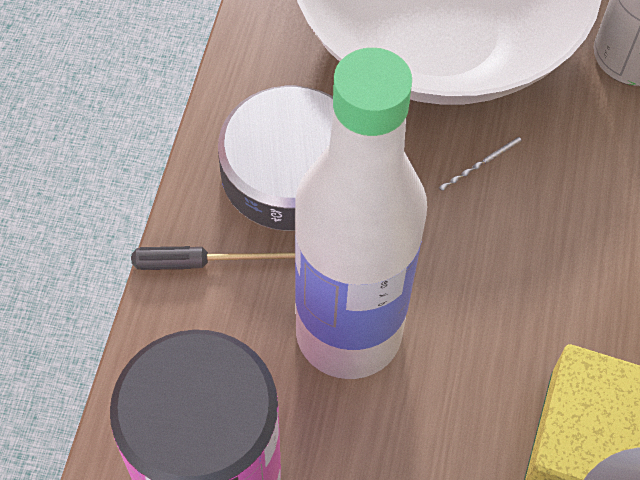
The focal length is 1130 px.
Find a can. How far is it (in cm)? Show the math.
Position in the image: (273, 150)
Edges: (244, 214), (295, 86)
Span in the image = √((295 − 244)² + (214 − 86)²) = 138 px
True span ≈ 8.3 cm
Distance from the camera = focal length × true span ÷ span in the image = 1130 × 8.3 ÷ 138 = 68.0 cm
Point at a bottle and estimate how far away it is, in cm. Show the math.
Position in the image: (359, 223)
Edges: (295, 212), (426, 212)
Span in the image = 426 − 295 = 131 px
True span ≈ 5.9 cm
Distance from the camera = focal length × true span ÷ span in the image = 1130 × 5.9 ÷ 131 = 50.9 cm
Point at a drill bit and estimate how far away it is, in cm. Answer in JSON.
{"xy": [485, 160], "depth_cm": 68.5}
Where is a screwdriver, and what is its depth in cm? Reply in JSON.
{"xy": [189, 257], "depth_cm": 64.0}
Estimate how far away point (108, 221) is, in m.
1.748
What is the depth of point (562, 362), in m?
0.585
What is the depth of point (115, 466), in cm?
59.2
